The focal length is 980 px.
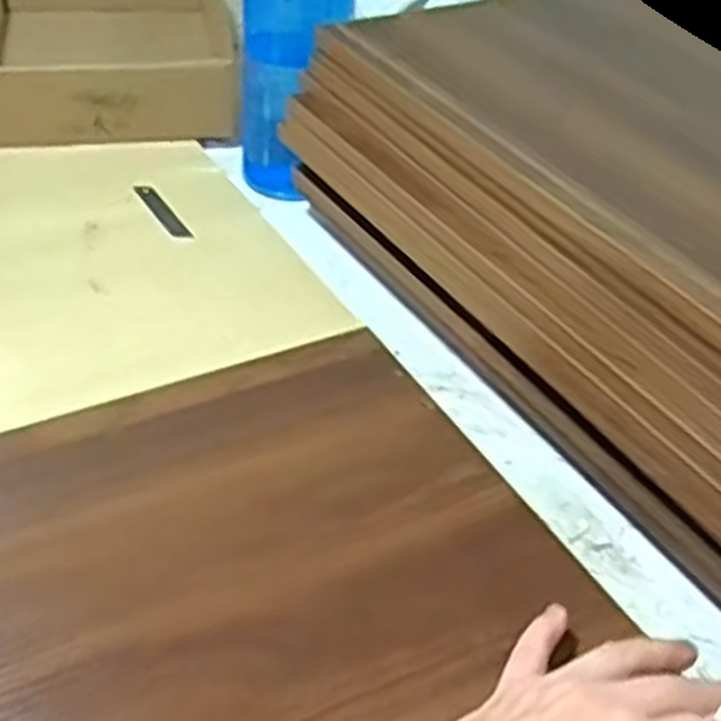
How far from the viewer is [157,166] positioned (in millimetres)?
964

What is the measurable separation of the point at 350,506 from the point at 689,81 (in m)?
0.572

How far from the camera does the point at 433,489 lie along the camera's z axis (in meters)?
0.530

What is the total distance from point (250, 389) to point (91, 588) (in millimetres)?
160

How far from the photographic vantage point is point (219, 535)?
0.500 metres

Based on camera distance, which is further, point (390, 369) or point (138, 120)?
point (138, 120)

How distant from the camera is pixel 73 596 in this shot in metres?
0.463

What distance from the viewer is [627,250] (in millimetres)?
570

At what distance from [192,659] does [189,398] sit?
0.174 metres

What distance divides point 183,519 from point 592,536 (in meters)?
0.287

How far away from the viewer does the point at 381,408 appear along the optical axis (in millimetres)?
578

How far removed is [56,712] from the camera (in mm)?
417

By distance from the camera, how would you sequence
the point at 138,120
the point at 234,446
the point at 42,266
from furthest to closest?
the point at 138,120, the point at 42,266, the point at 234,446

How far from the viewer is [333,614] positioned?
0.467m

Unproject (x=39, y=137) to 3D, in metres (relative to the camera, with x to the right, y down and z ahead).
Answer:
(-0.321, -0.223, 0.961)

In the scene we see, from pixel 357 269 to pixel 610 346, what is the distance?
35.4 centimetres

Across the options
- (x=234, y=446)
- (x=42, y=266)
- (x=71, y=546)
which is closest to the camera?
(x=71, y=546)

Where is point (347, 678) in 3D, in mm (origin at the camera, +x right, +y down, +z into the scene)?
(-6, 141, 442)

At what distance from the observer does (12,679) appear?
0.428 metres

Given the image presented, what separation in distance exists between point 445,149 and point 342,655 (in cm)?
37.8

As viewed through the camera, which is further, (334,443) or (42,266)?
(42,266)

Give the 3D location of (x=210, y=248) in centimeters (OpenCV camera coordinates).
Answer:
(-13.2, -9.9, 85.4)

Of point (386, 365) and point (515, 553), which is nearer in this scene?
point (515, 553)
